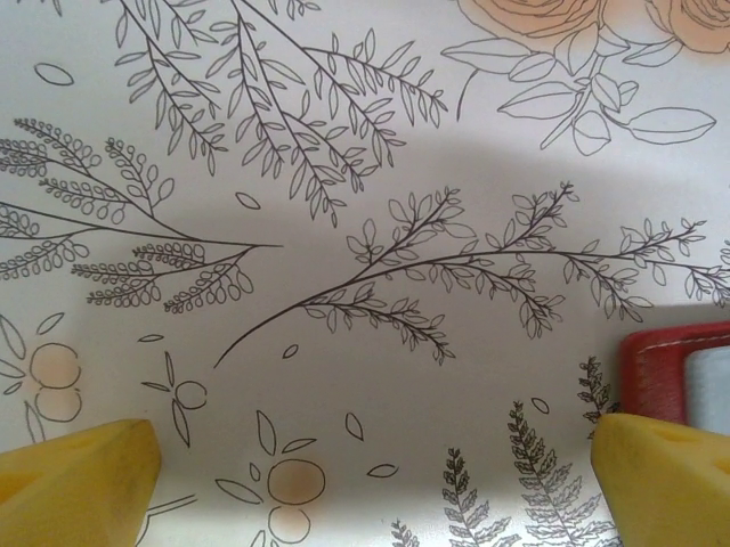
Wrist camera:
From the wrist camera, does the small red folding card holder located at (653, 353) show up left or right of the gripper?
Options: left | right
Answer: right
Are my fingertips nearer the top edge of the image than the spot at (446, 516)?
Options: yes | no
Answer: yes
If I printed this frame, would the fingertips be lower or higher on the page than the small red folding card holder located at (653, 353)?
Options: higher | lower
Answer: lower
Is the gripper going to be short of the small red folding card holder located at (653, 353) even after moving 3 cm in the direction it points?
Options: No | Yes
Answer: No
